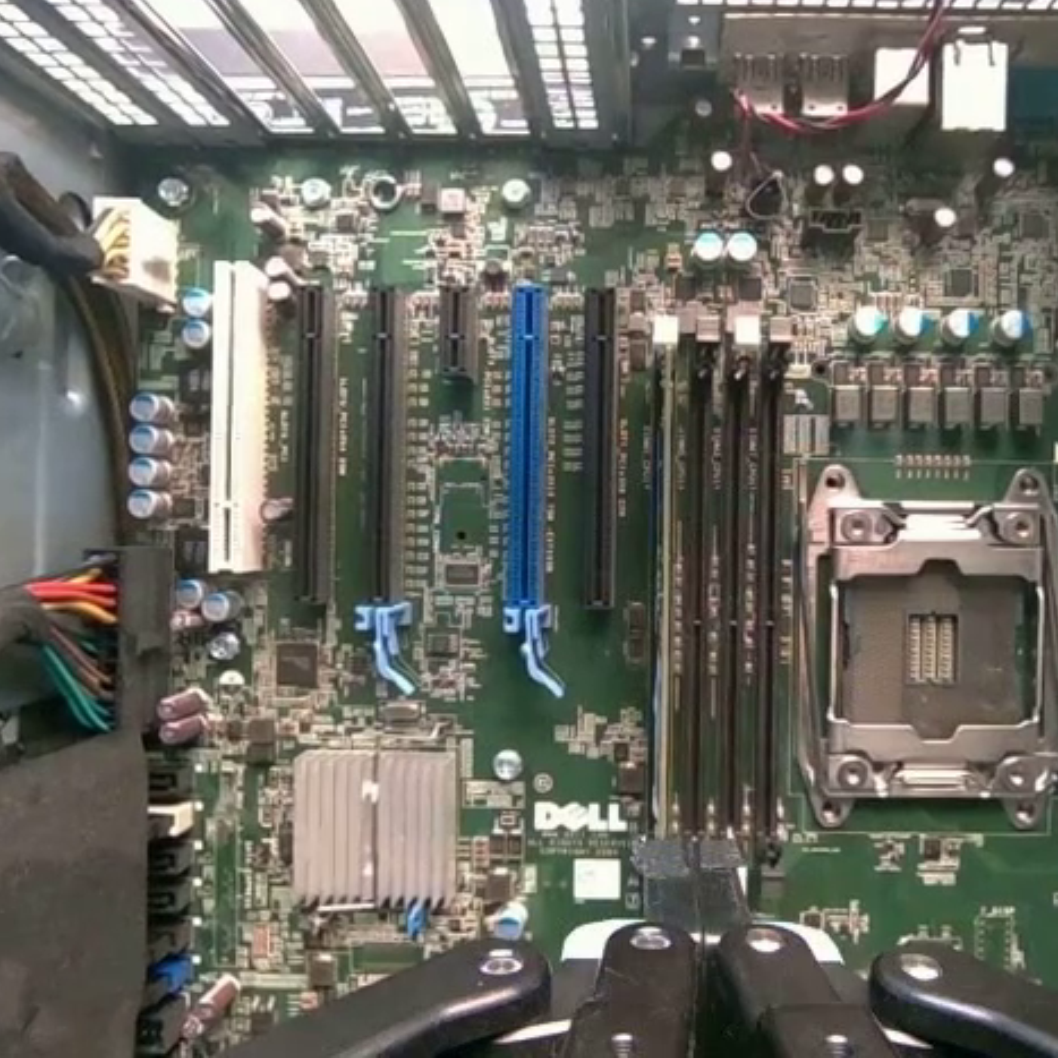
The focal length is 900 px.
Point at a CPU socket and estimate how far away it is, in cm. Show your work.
Position in the image: (923, 603)
Opposite edges: (932, 501), (932, 798)
Apparent size = 798 − 501 = 297 px
Actual size ≈ 8.5 cm
Depth = focal length × actual size ÷ apparent size = 900 × 8.5 ÷ 297 = 25.8 cm
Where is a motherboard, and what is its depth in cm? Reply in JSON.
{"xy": [721, 485], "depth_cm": 25.7}
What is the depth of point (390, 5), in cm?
19.1
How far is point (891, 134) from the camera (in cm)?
25.0
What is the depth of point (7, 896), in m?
0.184
